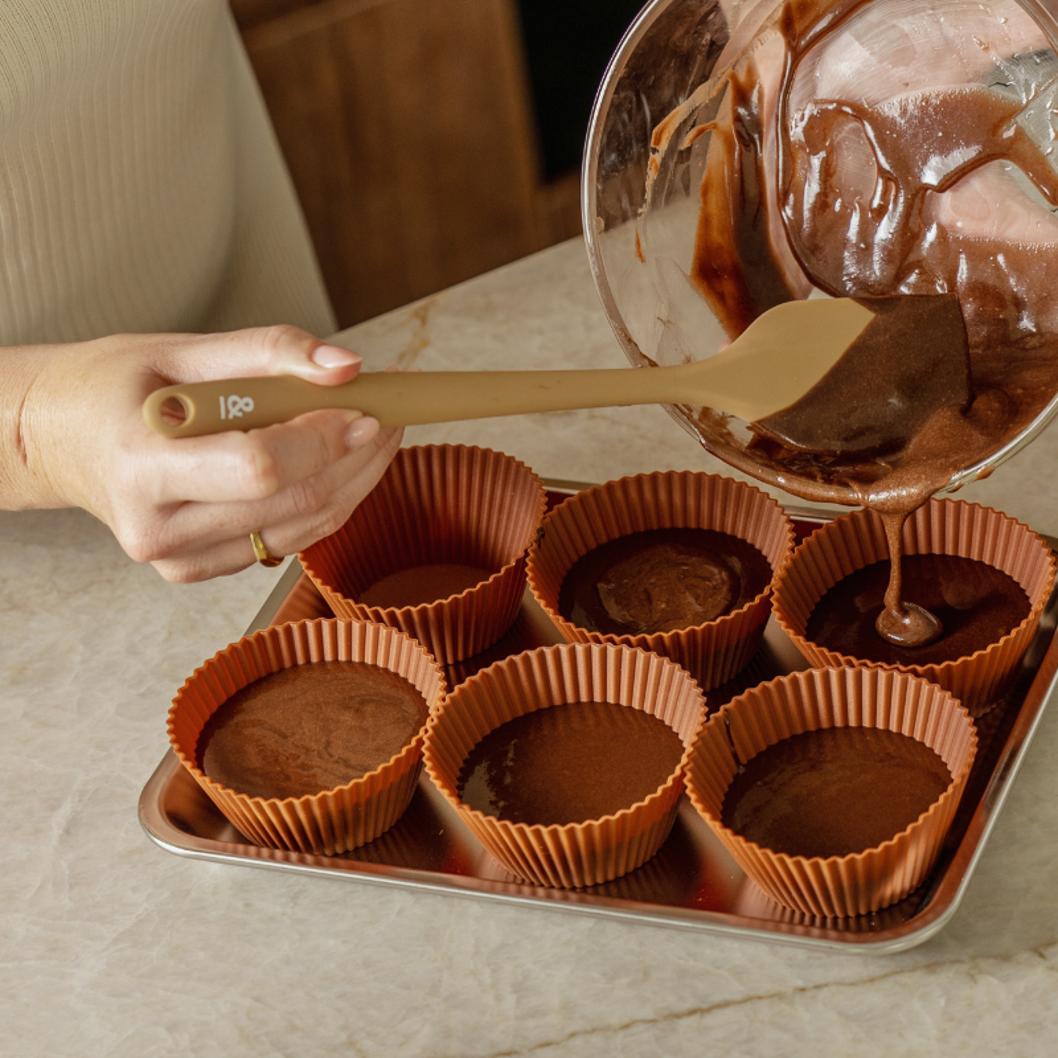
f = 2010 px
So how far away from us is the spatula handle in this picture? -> Approximately 648 millimeters.
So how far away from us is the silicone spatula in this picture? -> Approximately 653 millimeters.
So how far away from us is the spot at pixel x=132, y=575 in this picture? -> Approximately 864 millimeters.
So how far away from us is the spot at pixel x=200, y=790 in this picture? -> Approximately 750 millimeters.
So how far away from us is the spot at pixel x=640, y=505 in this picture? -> Approximately 835 millimeters.
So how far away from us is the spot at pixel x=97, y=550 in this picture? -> Approximately 881 millimeters.
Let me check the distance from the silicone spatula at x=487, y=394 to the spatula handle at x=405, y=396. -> Approximately 27 millimeters.
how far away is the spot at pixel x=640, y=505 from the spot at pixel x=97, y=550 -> Approximately 240 millimeters.
